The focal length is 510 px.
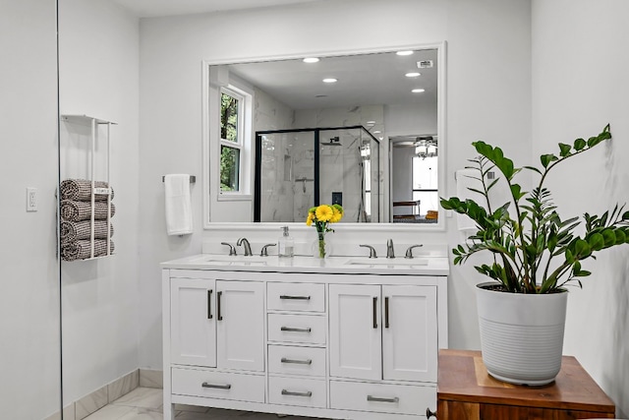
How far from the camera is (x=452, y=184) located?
2957mm

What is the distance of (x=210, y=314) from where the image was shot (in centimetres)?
274

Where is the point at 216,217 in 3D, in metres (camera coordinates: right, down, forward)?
(-0.63, 0.05, 3.33)

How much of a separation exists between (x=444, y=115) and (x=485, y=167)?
1.23ft

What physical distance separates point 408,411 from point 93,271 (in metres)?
1.92

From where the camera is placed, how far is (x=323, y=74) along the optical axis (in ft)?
10.3

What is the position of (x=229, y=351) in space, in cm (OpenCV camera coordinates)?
(-45, 75, 273)

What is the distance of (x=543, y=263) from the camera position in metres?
2.54

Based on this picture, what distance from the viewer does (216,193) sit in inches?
131

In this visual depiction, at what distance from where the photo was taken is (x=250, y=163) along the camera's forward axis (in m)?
3.27

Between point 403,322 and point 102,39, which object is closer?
point 403,322

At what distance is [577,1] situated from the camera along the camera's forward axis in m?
1.82

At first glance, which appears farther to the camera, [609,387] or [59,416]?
[59,416]

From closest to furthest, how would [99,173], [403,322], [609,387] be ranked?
[609,387] < [403,322] < [99,173]

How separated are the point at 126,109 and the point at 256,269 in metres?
1.46

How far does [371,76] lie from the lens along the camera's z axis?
308cm

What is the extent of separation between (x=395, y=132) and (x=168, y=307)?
5.34 ft

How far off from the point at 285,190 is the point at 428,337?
127 cm

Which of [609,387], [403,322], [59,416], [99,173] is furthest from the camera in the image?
[99,173]

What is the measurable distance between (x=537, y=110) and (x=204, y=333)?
2120 mm

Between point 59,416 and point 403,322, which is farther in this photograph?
point 403,322

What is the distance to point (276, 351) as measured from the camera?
2.65 m

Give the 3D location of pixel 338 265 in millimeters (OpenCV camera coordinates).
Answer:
(128, 292, 2732)
